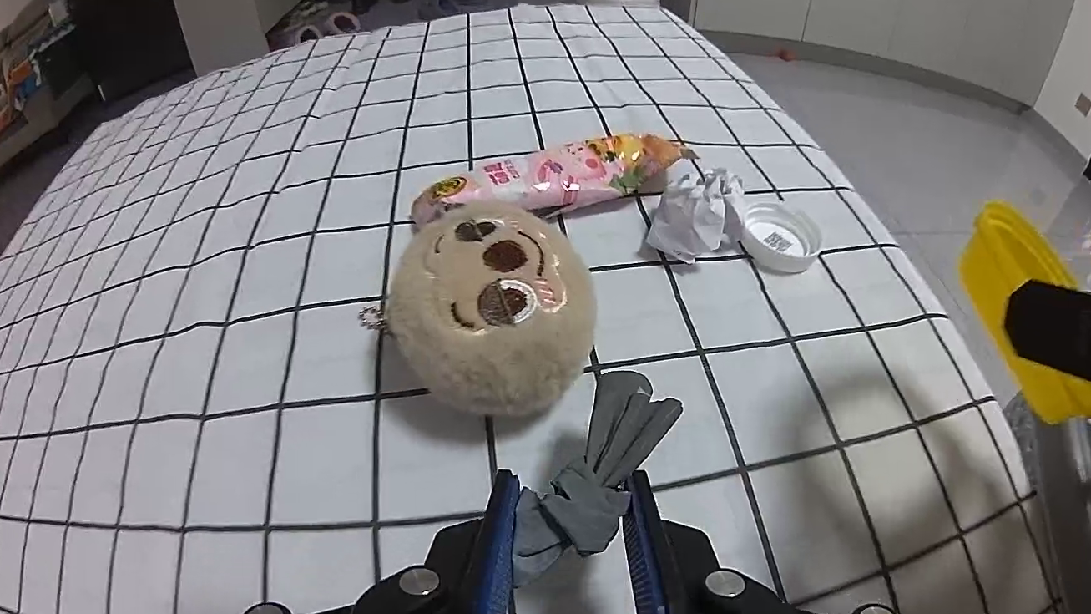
Question: What's the minimum gripper opening that fits around the beige plush toy (mm)? Answer in JSON.
Answer: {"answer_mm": 65}

Question: Not the pixel distance, the real one: how far is the white paper @ (698, 214) from the pink snack wrapper @ (587, 173) (mm)? Answer in JSON.
Answer: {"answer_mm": 56}

